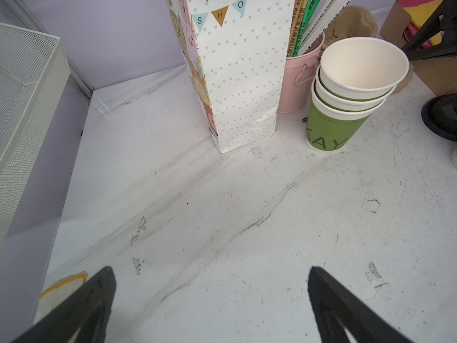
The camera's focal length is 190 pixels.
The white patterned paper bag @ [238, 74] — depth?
Estimated at 25.2 cm.
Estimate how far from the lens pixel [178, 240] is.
It's 31.6 cm away.
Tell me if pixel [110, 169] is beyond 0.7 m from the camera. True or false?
false
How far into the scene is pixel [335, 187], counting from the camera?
Close to 32.3 cm.
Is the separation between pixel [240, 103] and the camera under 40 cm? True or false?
true
